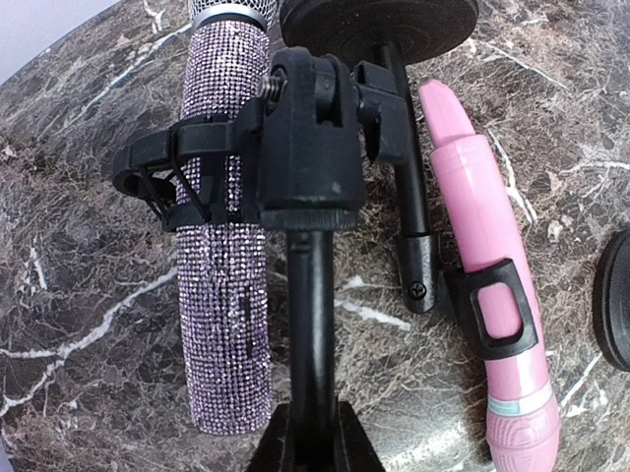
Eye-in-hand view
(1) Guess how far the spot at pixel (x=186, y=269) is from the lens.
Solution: 0.123 meters.
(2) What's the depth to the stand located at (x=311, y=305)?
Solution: 0.068 meters.
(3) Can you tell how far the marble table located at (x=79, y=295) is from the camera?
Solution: 0.200 meters.
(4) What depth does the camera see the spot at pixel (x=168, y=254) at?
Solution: 0.201 meters.
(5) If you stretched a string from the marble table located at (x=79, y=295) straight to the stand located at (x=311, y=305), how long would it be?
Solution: 0.211 meters.
